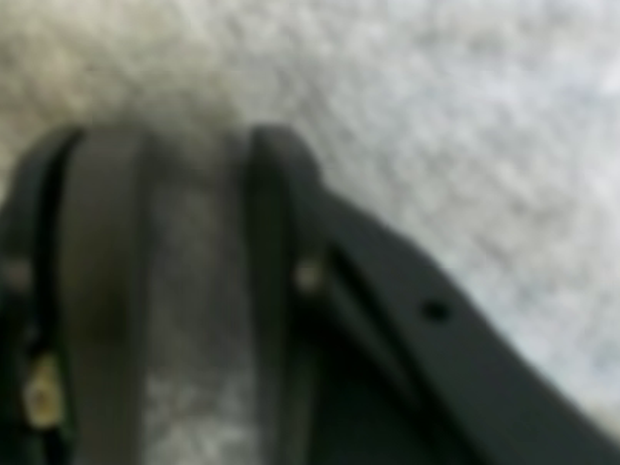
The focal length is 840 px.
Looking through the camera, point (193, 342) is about 12.2cm away.
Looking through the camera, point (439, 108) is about 12.1cm away.
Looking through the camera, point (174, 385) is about 12.1cm away.
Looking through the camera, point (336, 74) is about 12.0cm away.
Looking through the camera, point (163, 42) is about 11.7cm away.
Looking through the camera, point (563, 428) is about 6.9cm away.
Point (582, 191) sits 12.3cm from the camera.
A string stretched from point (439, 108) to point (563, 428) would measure 6.1cm.
